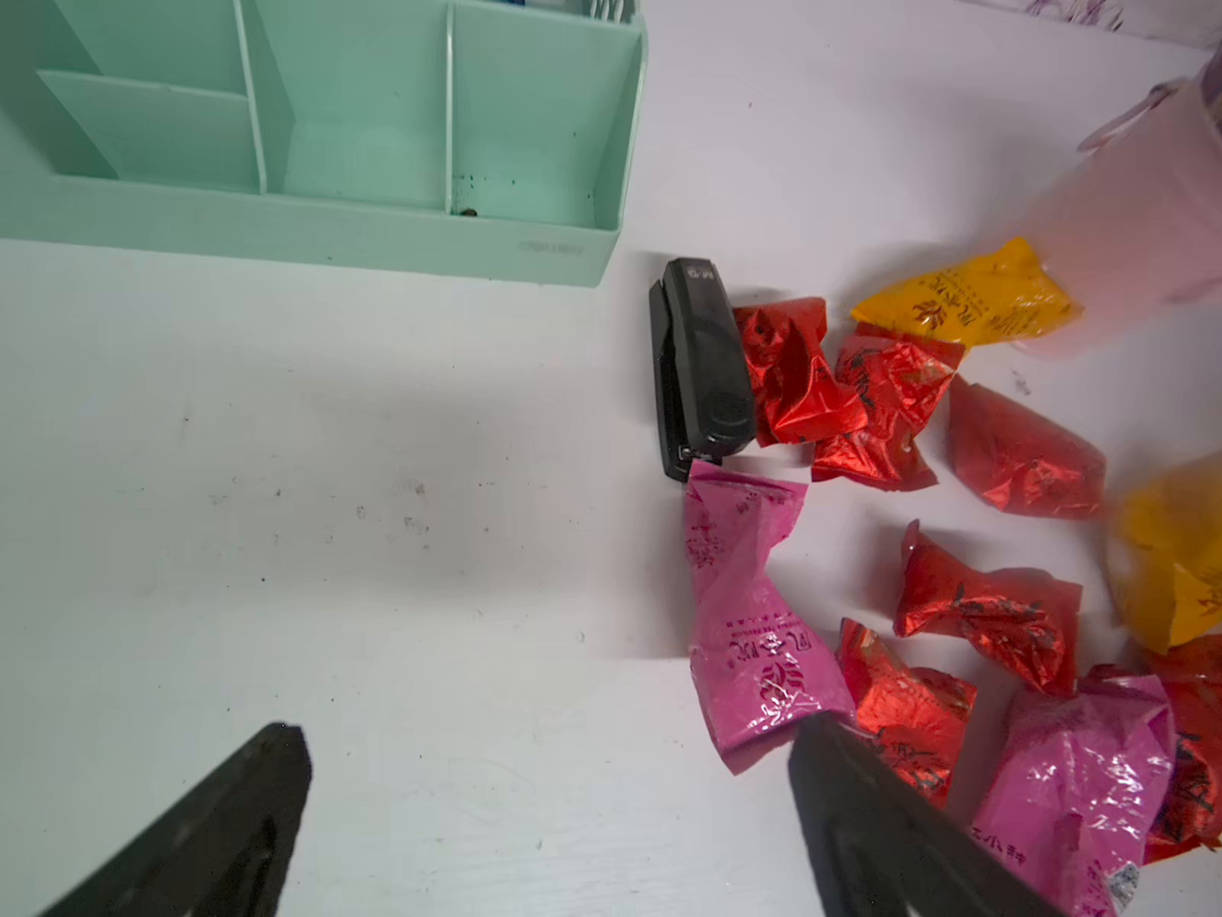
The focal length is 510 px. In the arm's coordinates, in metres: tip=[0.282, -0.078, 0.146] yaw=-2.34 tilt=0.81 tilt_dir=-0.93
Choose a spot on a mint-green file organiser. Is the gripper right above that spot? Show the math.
Mint-green file organiser: pixel (315, 131)
Going straight down, the gripper lands at: (504, 682)
Gap right in the image: about -0.102 m
Gap up in the image: about 0.237 m
Image right, in the arm's axes = (cos(yaw), sin(yaw)) = (cos(-2.34), sin(-2.34)) = (-0.696, -0.718)
Image up, in the arm's axes = (-sin(yaw), cos(yaw)) = (0.718, -0.696)
Move = gap right * image right + gap up * image up = -0.102 * (-0.696, -0.718) + 0.237 * (0.718, -0.696) = (0.241, -0.092) m
Goal = tip + move = (0.282, -0.078) + (0.241, -0.092) = (0.523, -0.170) m
Length of the move = sqrt(0.241^2 + (-0.092)^2) = 0.258 m
Lined up (within 0.02 m)? 0.258 >= 0.02, so no
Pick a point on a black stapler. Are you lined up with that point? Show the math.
Black stapler: pixel (702, 380)
Going straight down, the gripper lands at: (504, 682)
Gap right in the image: about 0.083 m
Gap up in the image: about 0.120 m
Image right, in the arm's axes = (cos(yaw), sin(yaw)) = (cos(-2.34), sin(-2.34)) = (-0.696, -0.718)
Image up, in the arm's axes = (-sin(yaw), cos(yaw)) = (0.718, -0.696)
Move = gap right * image right + gap up * image up = 0.083 * (-0.696, -0.718) + 0.120 * (0.718, -0.696) = (0.028, -0.143) m
Goal = tip + move = (0.282, -0.078) + (0.028, -0.143) = (0.310, -0.221) m
Length of the move = sqrt(0.028^2 + (-0.143)^2) = 0.146 m
Lined up (within 0.02 m)? 0.146 >= 0.02, so no
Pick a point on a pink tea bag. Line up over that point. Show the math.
Pink tea bag: pixel (763, 666)
Going straight down, the gripper lands at: (504, 682)
Gap right in the image: about 0.089 m
Gap up in the image: about 0.007 m
Image right, in the arm's axes = (cos(yaw), sin(yaw)) = (cos(-2.34), sin(-2.34)) = (-0.696, -0.718)
Image up, in the arm's axes = (-sin(yaw), cos(yaw)) = (0.718, -0.696)
Move = gap right * image right + gap up * image up = 0.089 * (-0.696, -0.718) + 0.007 * (0.718, -0.696) = (-0.057, -0.069) m
Goal = tip + move = (0.282, -0.078) + (-0.057, -0.069) = (0.225, -0.147) m
Length of the move = sqrt((-0.057)^2 + (-0.069)^2) = 0.089 m
Lined up already (within 0.02 m)? 0.089 >= 0.02, so no
